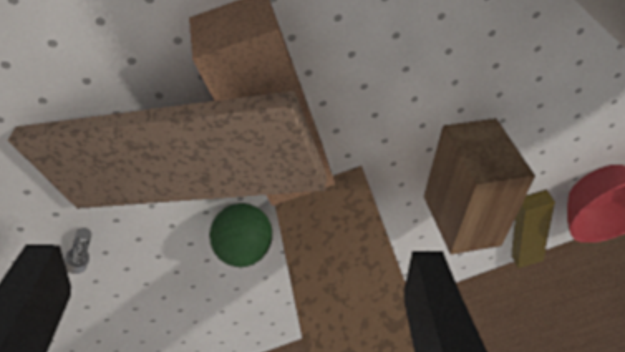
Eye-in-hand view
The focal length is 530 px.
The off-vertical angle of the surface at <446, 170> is 0°.
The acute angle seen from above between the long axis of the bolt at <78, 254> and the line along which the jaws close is 68°.
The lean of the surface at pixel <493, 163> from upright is 0°.
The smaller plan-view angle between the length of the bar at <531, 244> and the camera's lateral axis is 78°.
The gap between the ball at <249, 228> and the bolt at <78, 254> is 6.0 cm.
